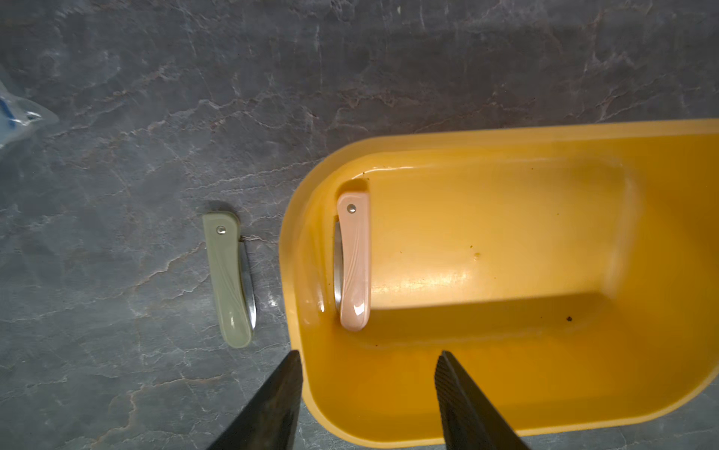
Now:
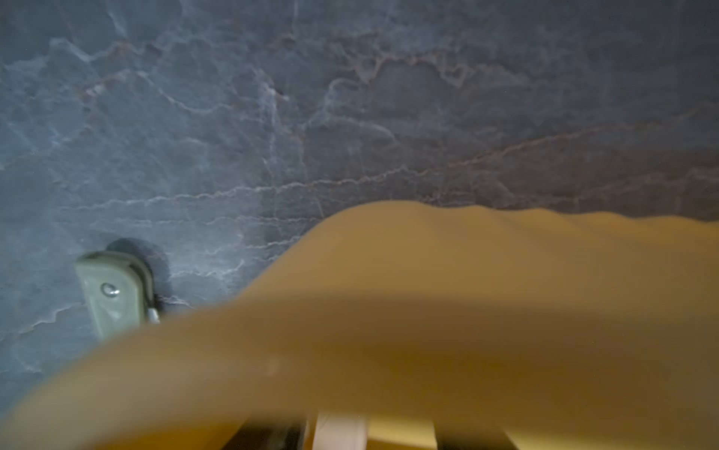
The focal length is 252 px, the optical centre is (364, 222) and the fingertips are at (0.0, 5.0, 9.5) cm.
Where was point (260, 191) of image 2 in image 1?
[305, 164]
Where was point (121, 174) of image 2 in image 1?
[228, 164]
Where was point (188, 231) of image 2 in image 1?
[264, 192]
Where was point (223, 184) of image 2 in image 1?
[285, 162]
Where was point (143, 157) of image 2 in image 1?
[242, 154]
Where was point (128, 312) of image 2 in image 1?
[230, 244]
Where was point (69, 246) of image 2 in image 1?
[188, 213]
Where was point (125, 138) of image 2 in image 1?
[233, 145]
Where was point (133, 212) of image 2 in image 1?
[232, 185]
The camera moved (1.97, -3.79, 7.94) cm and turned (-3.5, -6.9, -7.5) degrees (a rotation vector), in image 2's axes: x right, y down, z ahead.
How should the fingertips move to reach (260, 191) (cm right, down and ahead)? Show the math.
Same point in image 1: (305, 164)
Lens distortion: small
Corrected for the turn = (305, 164) rotated by (3.5, 6.9, 7.5) degrees = (344, 144)
Shift in x = 344 - 260 = 84 px
Pixels from centre = 344 - 364 = -20 px
Depth = (focal length * move right - pixels from centre * move ahead) / shift = (252 * 1.97 - (-20) * 7.94) / 84 = (496.44 - (-158.8)) / 84 = 655.24 / 84 = 7.8 cm
Right of the camera = (x - centre x) * depth / focal length = (260 - 364) * 7.8 / 252 = -3.2 cm
Down from the camera = (y - centre y) * depth / focal length = (191 - 222) * 7.8 / 252 = -1.0 cm
Offset = (right, down, depth) - fingertips = (-3.2, -1.0, 7.8) - (0.0, 5.0, 9.5) = (-3.2, -6.0, -1.7) cm
Would closing now pinch that exact spot? no
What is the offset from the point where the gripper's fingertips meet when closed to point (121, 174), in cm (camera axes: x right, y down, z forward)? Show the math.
Same point in image 1: (228, 164)
Lens distortion: small
Corrected for the turn = (228, 164) rotated by (3.5, 6.9, 7.5) degrees = (272, 136)
Shift in x = 272 - 121 = 151 px
Pixels from centre = 272 - 364 = -92 px
Depth = (focal length * move right - pixels from centre * move ahead) / shift = (252 * 1.97 - (-92) * 7.94) / 151 = (496.44 - (-730.48)) / 151 = 1226.92 / 151 = 8.1 cm
Right of the camera = (x - centre x) * depth / focal length = (121 - 364) * 8.1 / 252 = -7.8 cm
Down from the camera = (y - centre y) * depth / focal length = (174 - 222) * 8.1 / 252 = -1.5 cm
Offset = (right, down, depth) - fingertips = (-7.8, -1.5, 8.1) - (0.0, 5.0, 9.5) = (-7.8, -6.5, -1.4) cm
Would closing now pinch that exact spot? no
